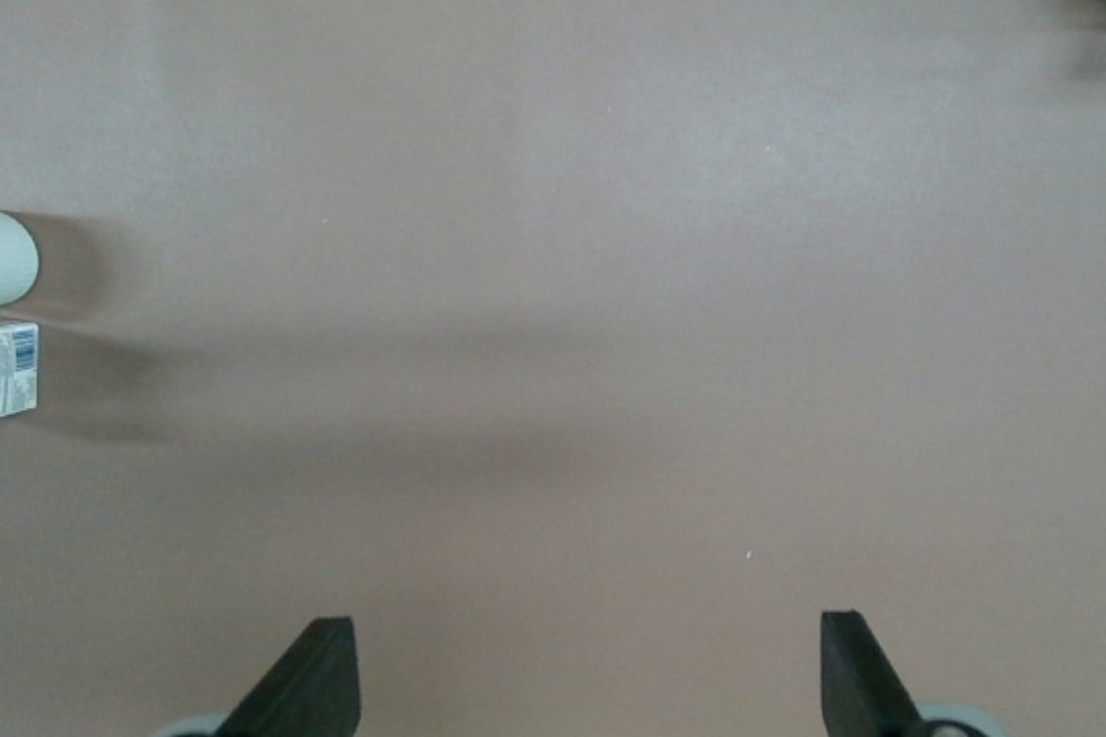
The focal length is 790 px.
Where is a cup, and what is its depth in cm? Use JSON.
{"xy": [9, 260], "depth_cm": 60.4}
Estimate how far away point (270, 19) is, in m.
0.60
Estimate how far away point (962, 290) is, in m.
0.63
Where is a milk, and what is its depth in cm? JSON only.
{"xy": [11, 368], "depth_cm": 62.2}
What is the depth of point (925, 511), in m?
0.66
